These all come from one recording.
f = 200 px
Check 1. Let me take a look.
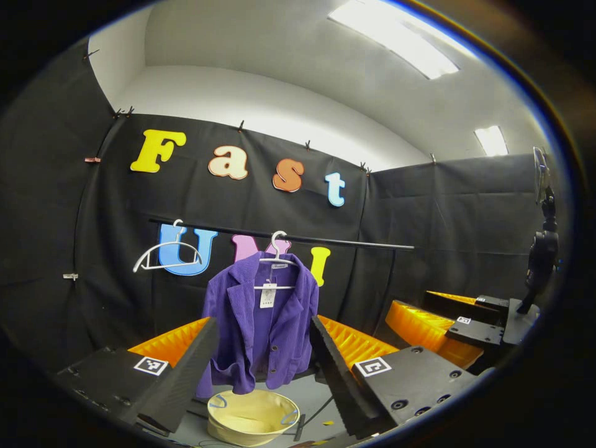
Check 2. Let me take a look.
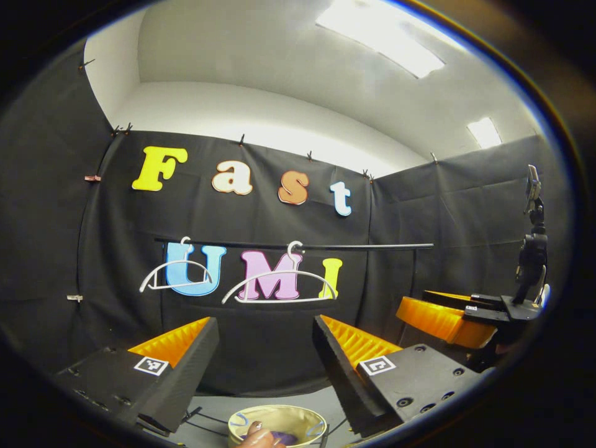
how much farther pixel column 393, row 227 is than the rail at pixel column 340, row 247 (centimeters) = 62.2
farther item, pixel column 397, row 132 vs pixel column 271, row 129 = pixel column 397, row 132
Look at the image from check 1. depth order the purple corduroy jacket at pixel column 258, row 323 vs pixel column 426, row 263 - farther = pixel column 426, row 263
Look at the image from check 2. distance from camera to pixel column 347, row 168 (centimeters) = 146.8
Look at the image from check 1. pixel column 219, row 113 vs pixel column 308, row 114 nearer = pixel column 219, row 113
